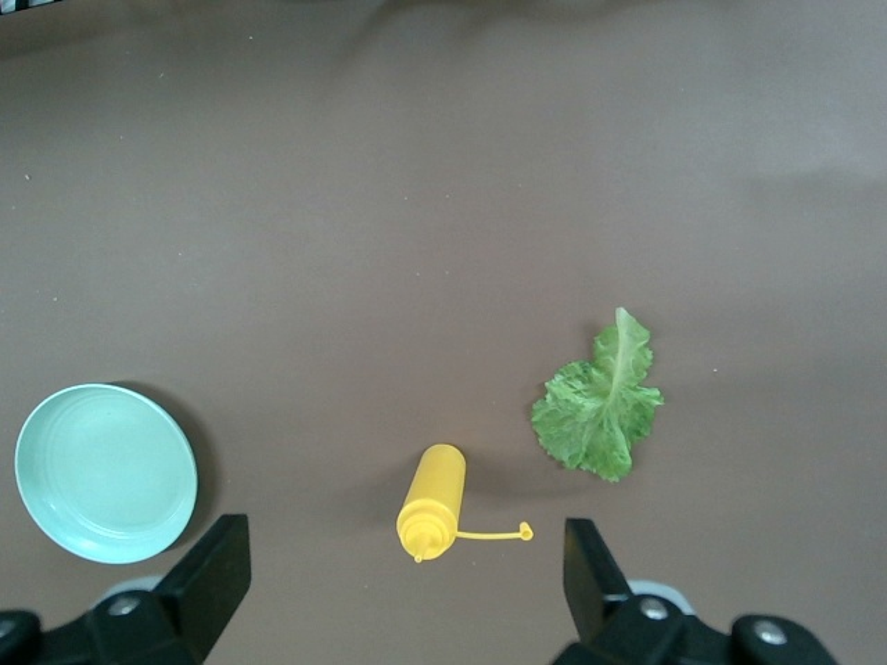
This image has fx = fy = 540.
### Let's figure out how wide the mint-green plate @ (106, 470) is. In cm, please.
Looks like 20.0 centimeters.

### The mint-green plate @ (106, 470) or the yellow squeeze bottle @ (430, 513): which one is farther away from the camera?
The mint-green plate, I'd say.

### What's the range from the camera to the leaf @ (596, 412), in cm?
51.9 centimeters from the camera.

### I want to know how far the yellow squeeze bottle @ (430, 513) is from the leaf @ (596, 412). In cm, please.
Straight line: 20.1 centimeters.

